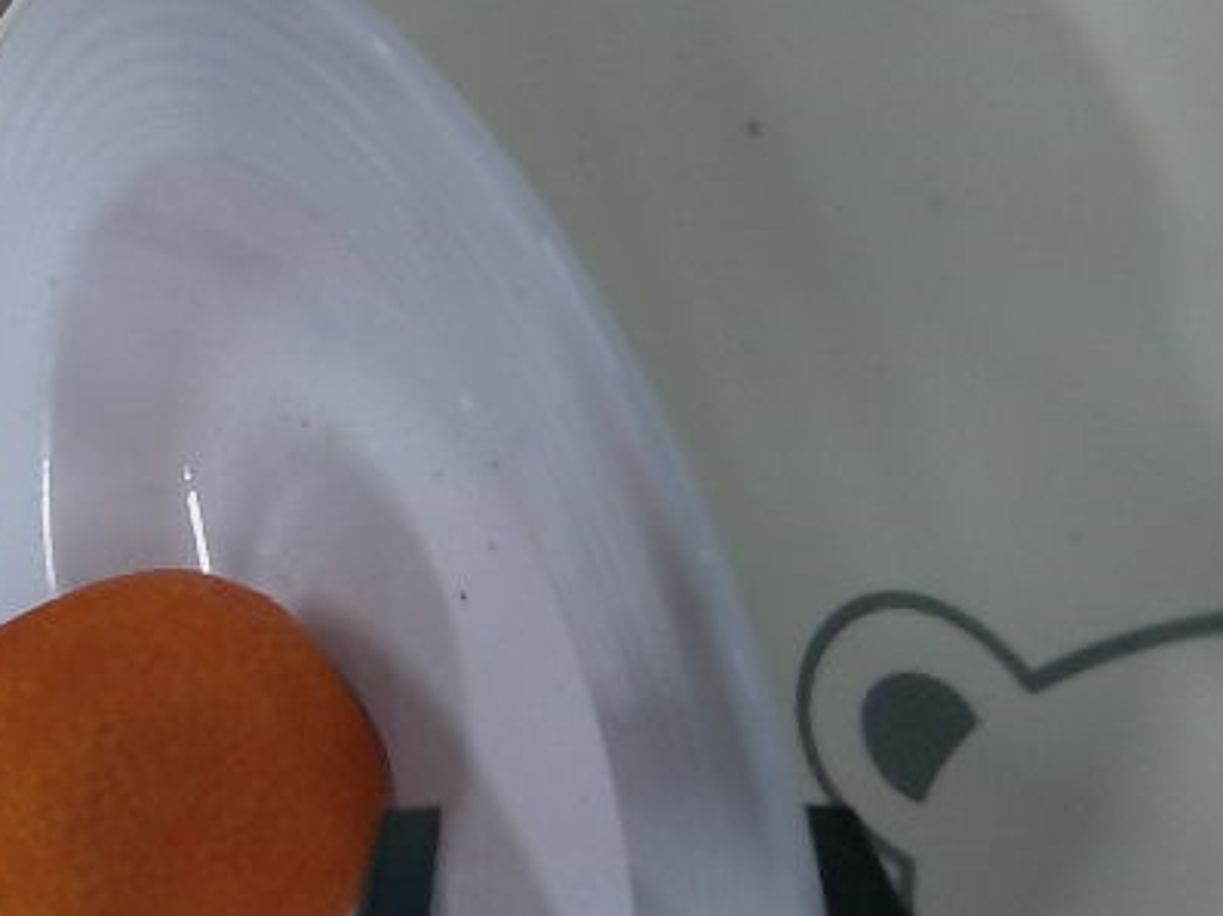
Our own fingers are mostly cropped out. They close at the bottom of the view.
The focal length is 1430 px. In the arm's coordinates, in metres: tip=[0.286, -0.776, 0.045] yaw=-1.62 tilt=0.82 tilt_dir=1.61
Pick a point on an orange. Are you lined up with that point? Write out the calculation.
Orange: pixel (133, 791)
Spot straight below the gripper: (619, 887)
Error right in the picture ≈ -0.067 m
Error up in the picture ≈ -0.002 m
Picture right, in the arm's axes = (cos(yaw), sin(yaw)) = (cos(-1.62), sin(-1.62)) = (-0.049, -0.999)
Picture up, in the arm's axes = (-sin(yaw), cos(yaw)) = (0.999, -0.049)
Move = error right × picture right + error up × picture up = -0.067 × (-0.049, -0.999) + (-0.002) × (0.999, -0.049) = (0.001, 0.067) m
New position = tip + move = (0.286, -0.776) + (0.001, 0.067) = (0.287, -0.709) m
Length of the move = √(0.001² + 0.067²) = 0.067 m
Lined up (within 0.02 m)? 0.067 ≥ 0.02, so no
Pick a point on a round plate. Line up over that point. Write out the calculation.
Round plate: pixel (284, 345)
Spot straight below the gripper: (619, 887)
Error right in the picture ≈ -0.072 m
Error up in the picture ≈ 0.055 m
Picture right, in the arm's axes = (cos(yaw), sin(yaw)) = (cos(-1.62), sin(-1.62)) = (-0.049, -0.999)
Picture up, in the arm's axes = (-sin(yaw), cos(yaw)) = (0.999, -0.049)
Move = error right × picture right + error up × picture up = -0.072 × (-0.049, -0.999) + 0.055 × (0.999, -0.049) = (0.058, 0.069) m
New position = tip + move = (0.286, -0.776) + (0.058, 0.069) = (0.344, -0.707) m
Length of the move = √(0.058² + 0.069²) = 0.090 m
Lined up already (within 0.02 m)? 0.090 ≥ 0.02, so no
